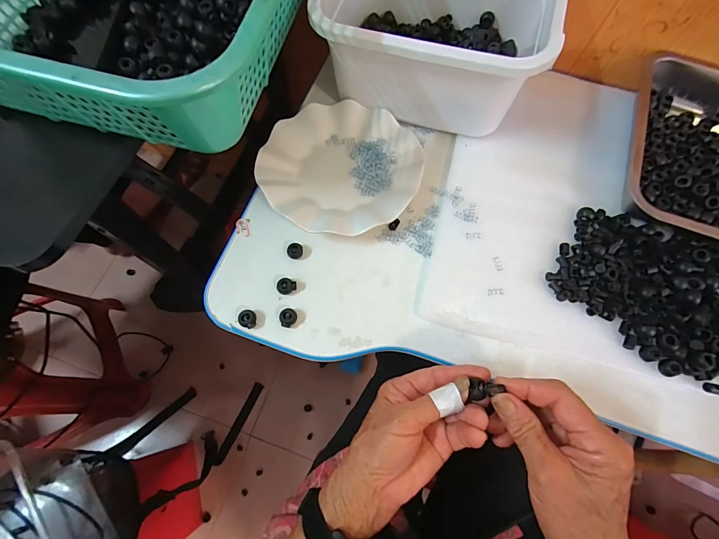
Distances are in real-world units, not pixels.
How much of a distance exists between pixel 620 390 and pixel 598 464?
0.167m

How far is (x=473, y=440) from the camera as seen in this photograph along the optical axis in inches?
10.07

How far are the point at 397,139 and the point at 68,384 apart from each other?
2.543ft

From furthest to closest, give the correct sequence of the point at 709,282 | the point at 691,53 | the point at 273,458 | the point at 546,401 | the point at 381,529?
the point at 273,458
the point at 691,53
the point at 709,282
the point at 381,529
the point at 546,401

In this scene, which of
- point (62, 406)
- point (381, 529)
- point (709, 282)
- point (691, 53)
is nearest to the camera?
point (381, 529)

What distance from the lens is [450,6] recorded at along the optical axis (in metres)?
0.452

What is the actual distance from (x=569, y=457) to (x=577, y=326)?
0.165m

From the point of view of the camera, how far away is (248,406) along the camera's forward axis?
93.9 cm

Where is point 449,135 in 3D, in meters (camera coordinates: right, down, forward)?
(0.117, -0.174, 0.451)

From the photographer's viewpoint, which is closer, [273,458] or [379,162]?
[379,162]

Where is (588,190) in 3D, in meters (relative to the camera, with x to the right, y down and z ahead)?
(0.274, -0.094, 0.415)

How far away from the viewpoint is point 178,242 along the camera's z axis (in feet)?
1.723

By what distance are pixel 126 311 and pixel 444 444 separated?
41.92 inches

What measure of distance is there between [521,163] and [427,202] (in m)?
0.131

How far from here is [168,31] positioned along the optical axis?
0.321 m

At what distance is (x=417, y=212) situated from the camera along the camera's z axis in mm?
408

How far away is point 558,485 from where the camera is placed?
0.740 feet

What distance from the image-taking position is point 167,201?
49.6cm

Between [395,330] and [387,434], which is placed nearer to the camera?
[387,434]

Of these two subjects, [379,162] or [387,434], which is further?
[379,162]

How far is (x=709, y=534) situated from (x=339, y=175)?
1.269m

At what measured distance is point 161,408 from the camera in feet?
3.041

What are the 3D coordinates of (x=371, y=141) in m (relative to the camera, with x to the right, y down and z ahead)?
(0.015, -0.159, 0.430)
